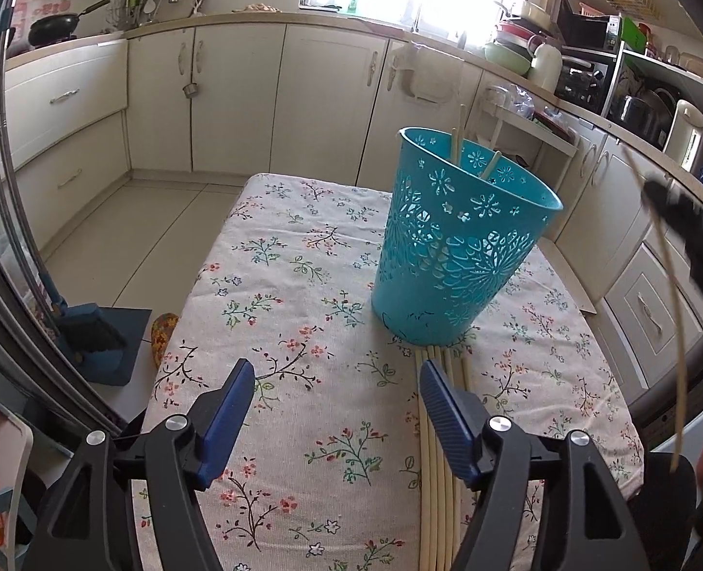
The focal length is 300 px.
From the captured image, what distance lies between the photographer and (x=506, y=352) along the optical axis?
274 mm

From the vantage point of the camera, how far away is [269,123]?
1019 millimetres

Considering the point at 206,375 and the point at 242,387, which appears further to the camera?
the point at 206,375

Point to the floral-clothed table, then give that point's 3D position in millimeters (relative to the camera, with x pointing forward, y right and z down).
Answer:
(288,273), at (289, -61, -12)

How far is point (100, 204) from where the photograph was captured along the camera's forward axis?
95.1 cm

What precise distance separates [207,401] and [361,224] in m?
0.327

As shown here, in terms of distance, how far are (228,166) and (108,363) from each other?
37.66 inches

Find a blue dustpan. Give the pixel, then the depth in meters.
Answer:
(113, 366), 0.486 meters

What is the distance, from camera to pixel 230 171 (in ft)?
3.811

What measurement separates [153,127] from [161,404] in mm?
1332

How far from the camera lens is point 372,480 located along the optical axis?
0.164 meters

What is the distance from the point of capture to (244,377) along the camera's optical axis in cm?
10.3

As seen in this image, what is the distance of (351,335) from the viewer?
25.3 centimetres

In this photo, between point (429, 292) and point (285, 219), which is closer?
point (429, 292)

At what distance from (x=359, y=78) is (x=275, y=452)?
1.133 metres

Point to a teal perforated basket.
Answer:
[459, 243]

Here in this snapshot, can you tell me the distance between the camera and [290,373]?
21.3 centimetres

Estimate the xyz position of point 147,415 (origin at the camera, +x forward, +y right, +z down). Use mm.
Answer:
(155, -138, 89)

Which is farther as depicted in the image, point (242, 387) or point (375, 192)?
point (375, 192)

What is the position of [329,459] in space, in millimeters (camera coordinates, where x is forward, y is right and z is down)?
(170, -13, 113)
